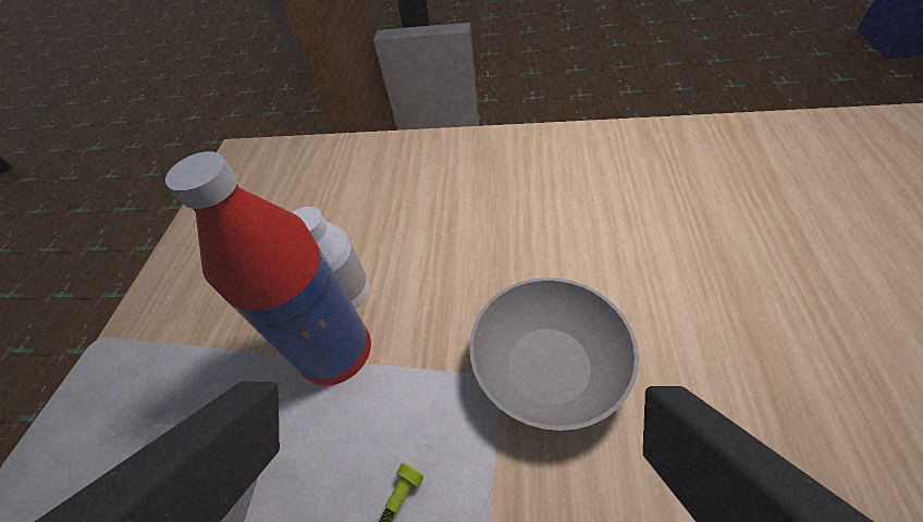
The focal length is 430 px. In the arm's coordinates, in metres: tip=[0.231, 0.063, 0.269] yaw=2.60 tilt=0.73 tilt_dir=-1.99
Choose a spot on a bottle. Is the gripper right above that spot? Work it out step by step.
Bottle: pixel (271, 272)
Going straight down, the gripper lands at: (495, 517)
Offset right in the image ~ -0.120 m
Offset up in the image ~ 0.108 m
Image right, in the arm's axes = (cos(yaw), sin(yaw)) = (cos(2.60), sin(2.60)) = (-0.857, 0.516)
Image up, in the arm's axes = (-sin(yaw), cos(yaw)) = (-0.516, -0.857)
Move = offset right * image right + offset up * image up = -0.120 * (-0.857, 0.516) + 0.108 * (-0.516, -0.857) = (0.047, -0.154) m
Target = tip + move = (0.231, 0.063) + (0.047, -0.154) = (0.278, -0.091) m
Length of the move = sqrt(0.047**2 + (-0.154)**2) = 0.161 m
Lined up (within 0.02 m)? 0.161 >= 0.02, so no
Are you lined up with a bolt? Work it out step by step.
Bolt: pixel (401, 491)
Going straight down, the gripper lands at: (495, 517)
Offset right in the image ~ -0.064 m
Offset up in the image ~ 0.015 m
Image right, in the arm's axes = (cos(yaw), sin(yaw)) = (cos(2.60), sin(2.60)) = (-0.857, 0.516)
Image up, in the arm's axes = (-sin(yaw), cos(yaw)) = (-0.516, -0.857)
Move = offset right * image right + offset up * image up = -0.064 * (-0.857, 0.516) + 0.015 * (-0.516, -0.857) = (0.047, -0.046) m
Target = tip + move = (0.231, 0.063) + (0.047, -0.046) = (0.278, 0.017) m
Length of the move = sqrt(0.047**2 + (-0.046)**2) = 0.066 m
Lined up (within 0.02 m)? 0.066 >= 0.02, so no
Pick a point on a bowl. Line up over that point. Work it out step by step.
Bowl: pixel (554, 353)
Going straight down, the gripper lands at: (495, 517)
Offset right in the image ~ 0.055 m
Offset up in the image ~ 0.118 m
Image right, in the arm's axes = (cos(yaw), sin(yaw)) = (cos(2.60), sin(2.60)) = (-0.857, 0.516)
Image up, in the arm's axes = (-sin(yaw), cos(yaw)) = (-0.516, -0.857)
Move = offset right * image right + offset up * image up = 0.055 * (-0.857, 0.516) + 0.118 * (-0.516, -0.857) = (-0.108, -0.073) m
Target = tip + move = (0.231, 0.063) + (-0.108, -0.073) = (0.123, -0.010) m
Length of the move = sqrt((-0.108)**2 + (-0.073)**2) = 0.130 m
Lined up before the move (within 0.02 m)? 0.130 >= 0.02, so no
